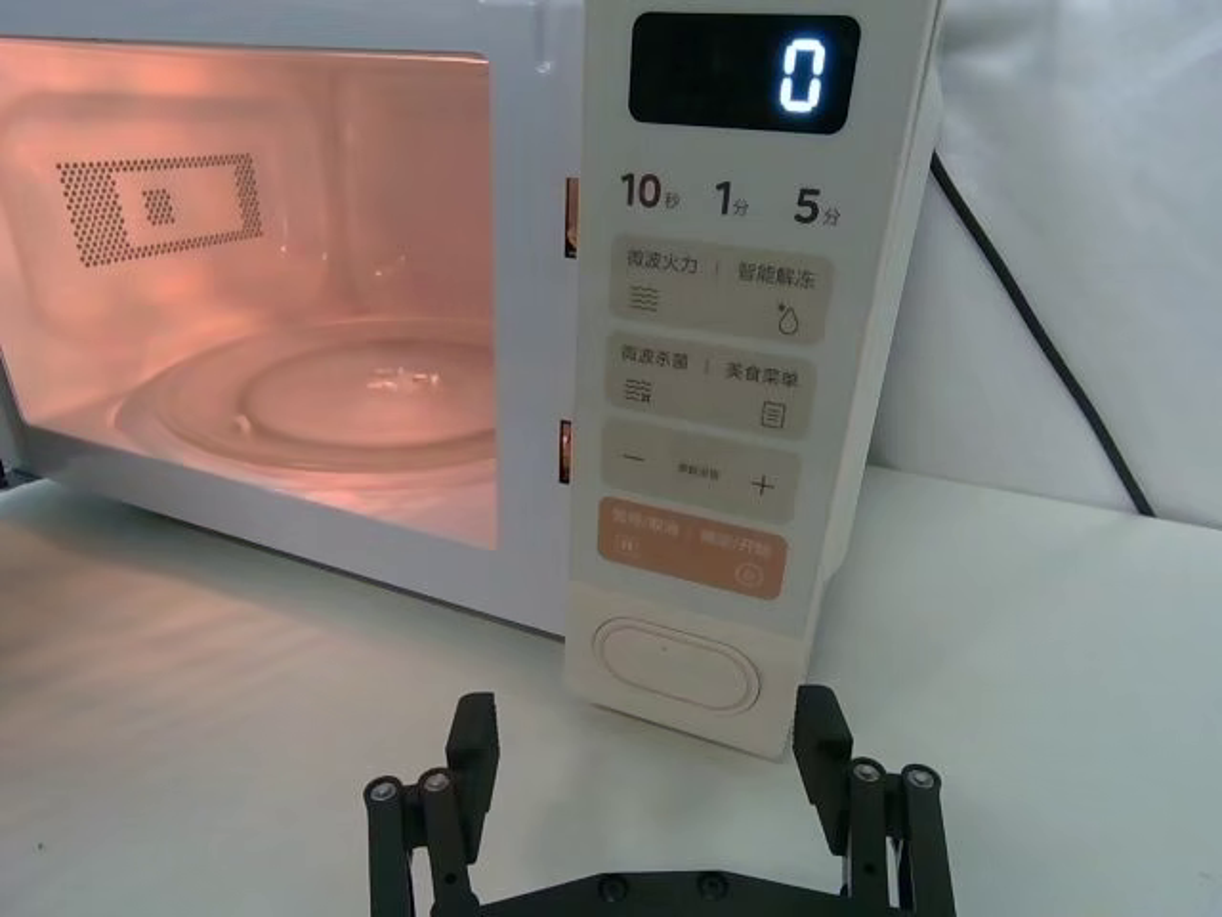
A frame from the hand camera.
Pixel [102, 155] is 6.6 inches above the tabletop.
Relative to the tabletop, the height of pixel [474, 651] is 0.0 inches.
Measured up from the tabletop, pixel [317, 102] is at 7.6 inches.
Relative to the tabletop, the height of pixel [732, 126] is 8.1 inches.
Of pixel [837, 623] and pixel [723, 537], pixel [723, 537] is higher.
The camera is 8.4 inches above the tabletop.
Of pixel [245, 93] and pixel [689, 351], pixel [689, 351] is lower.
